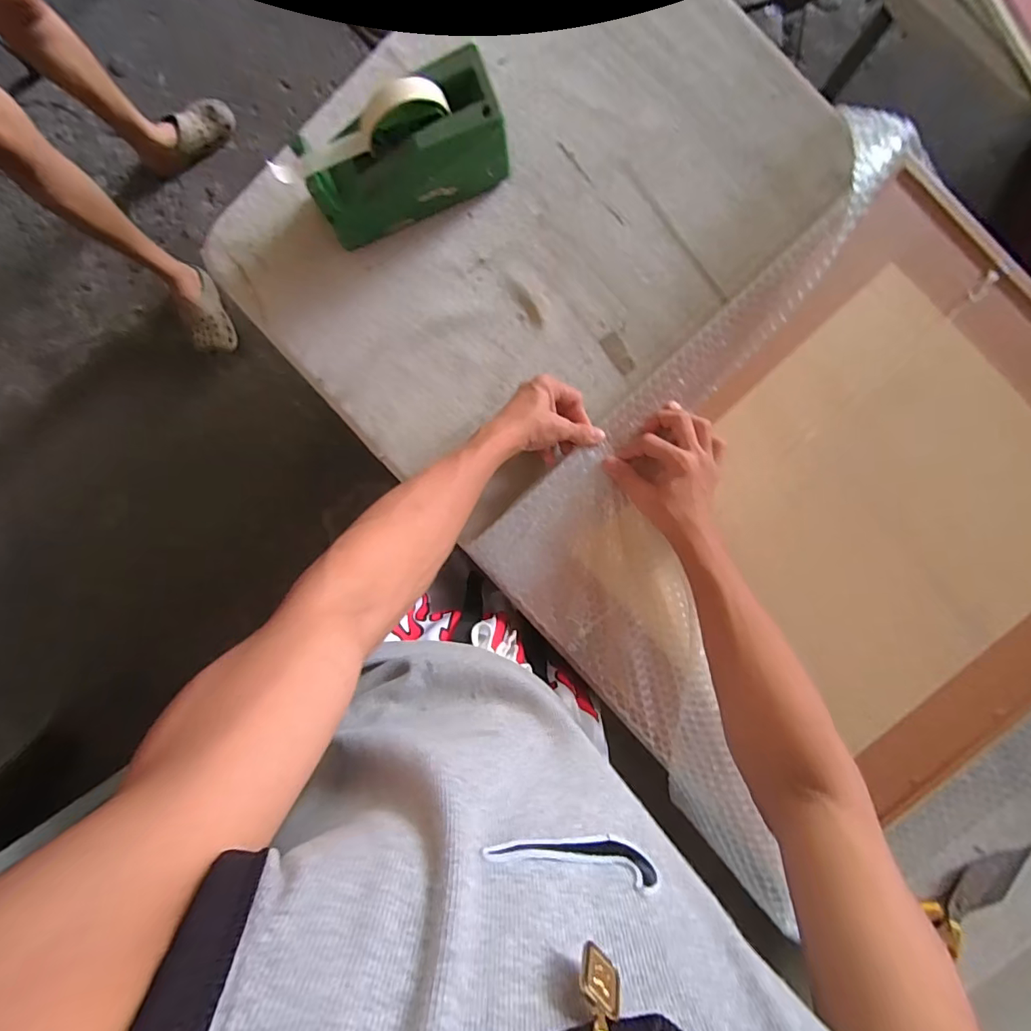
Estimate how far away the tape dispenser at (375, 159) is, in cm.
49.3
